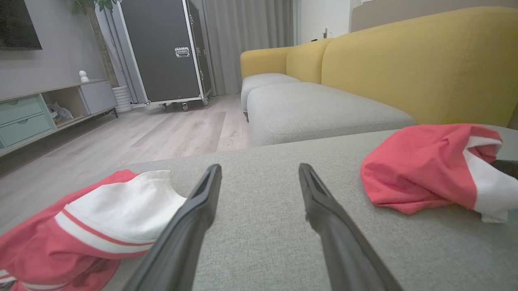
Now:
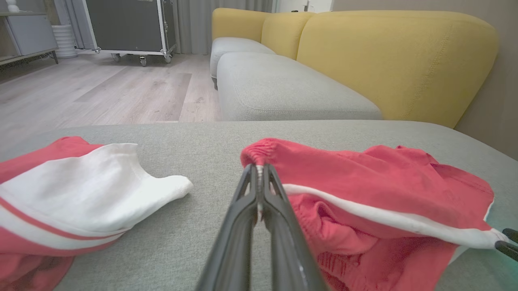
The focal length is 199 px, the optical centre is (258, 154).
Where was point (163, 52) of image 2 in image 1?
[201, 97]
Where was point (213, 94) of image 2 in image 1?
[246, 127]
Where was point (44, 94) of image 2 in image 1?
[107, 144]
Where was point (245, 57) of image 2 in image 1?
[271, 89]
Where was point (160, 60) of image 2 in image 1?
[198, 104]
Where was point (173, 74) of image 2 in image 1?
[210, 114]
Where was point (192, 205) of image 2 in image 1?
[214, 220]
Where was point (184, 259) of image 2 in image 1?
[204, 266]
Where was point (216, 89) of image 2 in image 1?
[247, 122]
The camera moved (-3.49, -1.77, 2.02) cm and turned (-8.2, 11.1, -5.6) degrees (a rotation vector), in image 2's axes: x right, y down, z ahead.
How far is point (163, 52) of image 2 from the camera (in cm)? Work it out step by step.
Match in image 1: (201, 97)
Lens distortion: small
Corrected for the turn = (201, 97) rotated by (8.2, -11.1, 5.6) degrees = (160, 50)
Shift in x = 160 − 163 = -3 px, too small to triangulate
Depth ≈ 218.9 cm
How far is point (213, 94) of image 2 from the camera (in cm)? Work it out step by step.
Match in image 1: (246, 127)
Lens distortion: small
Corrected for the turn = (246, 127) rotated by (8.2, -11.1, 5.6) degrees = (210, 93)
Shift in x = 210 − 213 = -3 px, too small to triangulate
Depth ≈ 168.9 cm
